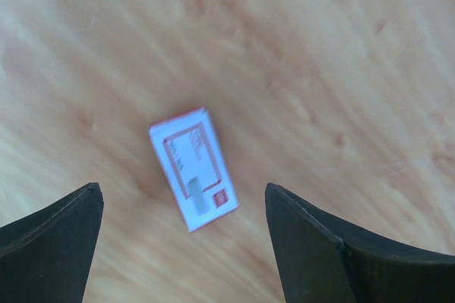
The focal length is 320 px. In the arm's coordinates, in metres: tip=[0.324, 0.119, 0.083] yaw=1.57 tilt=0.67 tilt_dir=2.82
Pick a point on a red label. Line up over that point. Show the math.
Red label: at (194, 168)
Where the gripper would land: (152, 154)
Gap right in the picture ≈ 0.025 m
Gap up in the picture ≈ -0.008 m
Picture right, in the arm's axes = (cos(yaw), sin(yaw)) = (cos(1.57), sin(1.57)) = (0.001, 1.000)
Picture up, in the arm's axes = (-sin(yaw), cos(yaw)) = (-1.000, 0.001)
Move = gap right × picture right + gap up × picture up = 0.025 × (0.001, 1.000) + (-0.008) × (-1.000, 0.001) = (0.008, 0.025) m
New position = tip + move = (0.324, 0.119) + (0.008, 0.025) = (0.332, 0.144) m
Length of the move = √(0.008² + 0.025²) = 0.026 m
Lined up before moving (within 0.02 m)? 0.026 ≥ 0.02, so no
